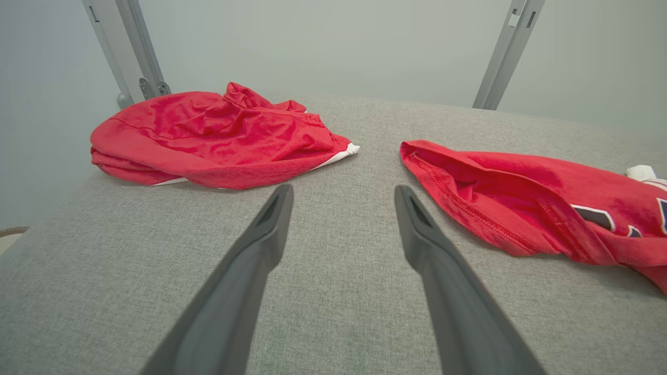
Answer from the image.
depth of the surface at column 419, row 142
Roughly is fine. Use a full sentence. The camera sees the surface at column 419, row 142 at a depth of 27 centimeters.
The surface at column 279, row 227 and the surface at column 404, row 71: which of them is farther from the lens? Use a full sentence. Of the surface at column 279, row 227 and the surface at column 404, row 71, the one farther from the camera is the surface at column 404, row 71.
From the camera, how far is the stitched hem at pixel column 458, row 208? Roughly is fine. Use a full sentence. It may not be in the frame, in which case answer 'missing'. The picture puts the stitched hem at pixel column 458, row 208 at a depth of 21 centimeters.
